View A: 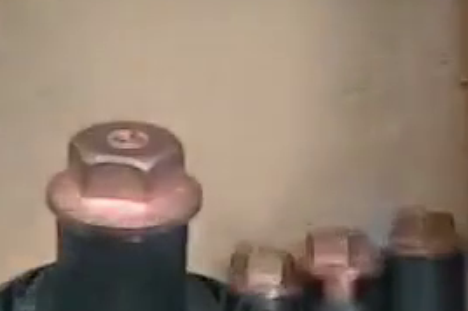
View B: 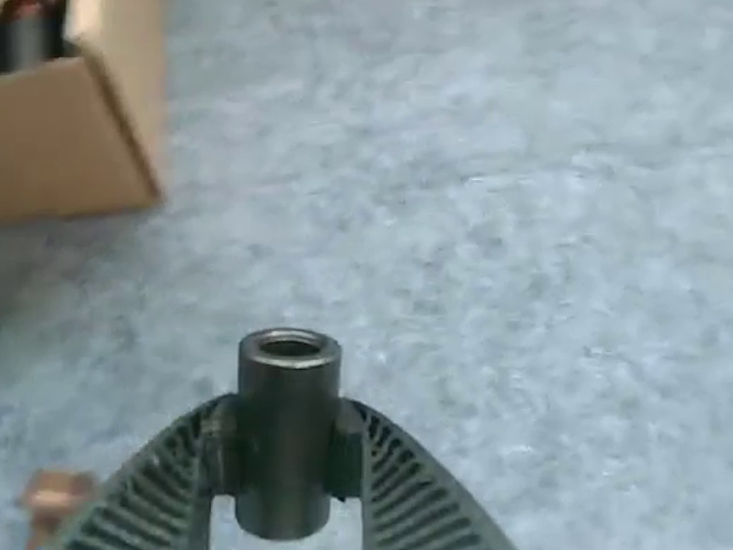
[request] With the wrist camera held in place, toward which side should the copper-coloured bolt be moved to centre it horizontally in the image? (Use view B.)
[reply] right
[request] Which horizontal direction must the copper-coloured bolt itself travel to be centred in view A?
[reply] left
